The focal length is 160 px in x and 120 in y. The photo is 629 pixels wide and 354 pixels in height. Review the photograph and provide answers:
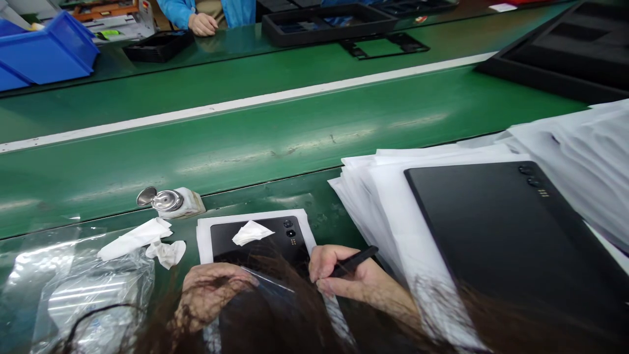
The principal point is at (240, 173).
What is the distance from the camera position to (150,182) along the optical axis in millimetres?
355

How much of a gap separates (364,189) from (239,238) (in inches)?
9.26

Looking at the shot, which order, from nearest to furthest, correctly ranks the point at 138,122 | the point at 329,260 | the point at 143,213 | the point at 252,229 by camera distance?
the point at 329,260 → the point at 252,229 → the point at 143,213 → the point at 138,122

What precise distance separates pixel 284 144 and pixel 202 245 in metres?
0.329

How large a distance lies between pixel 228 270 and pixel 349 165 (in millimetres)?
291

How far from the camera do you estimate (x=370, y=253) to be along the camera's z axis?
187 millimetres

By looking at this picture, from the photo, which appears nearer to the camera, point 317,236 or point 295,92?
point 317,236

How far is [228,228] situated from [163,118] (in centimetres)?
41.4

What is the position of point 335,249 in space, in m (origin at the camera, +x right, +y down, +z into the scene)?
(0.122, 0.130, 0.200)

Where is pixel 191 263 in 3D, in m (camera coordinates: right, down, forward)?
(-0.089, 0.212, 0.277)

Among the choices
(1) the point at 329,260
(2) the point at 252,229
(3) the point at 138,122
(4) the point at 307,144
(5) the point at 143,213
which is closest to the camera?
(1) the point at 329,260

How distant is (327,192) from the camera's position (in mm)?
310

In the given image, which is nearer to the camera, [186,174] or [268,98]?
[186,174]

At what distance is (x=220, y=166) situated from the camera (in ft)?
1.176

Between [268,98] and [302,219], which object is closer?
[302,219]

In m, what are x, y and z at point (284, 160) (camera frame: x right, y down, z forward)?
(0.099, -0.040, 0.360)

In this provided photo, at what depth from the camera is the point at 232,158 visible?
1.203ft

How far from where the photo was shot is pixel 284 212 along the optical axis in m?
0.288

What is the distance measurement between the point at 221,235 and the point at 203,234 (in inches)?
1.35

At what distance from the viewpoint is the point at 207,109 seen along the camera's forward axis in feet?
1.459

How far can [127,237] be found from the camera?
0.287m

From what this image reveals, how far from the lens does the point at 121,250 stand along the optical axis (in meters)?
0.277

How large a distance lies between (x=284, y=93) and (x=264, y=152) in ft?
0.864
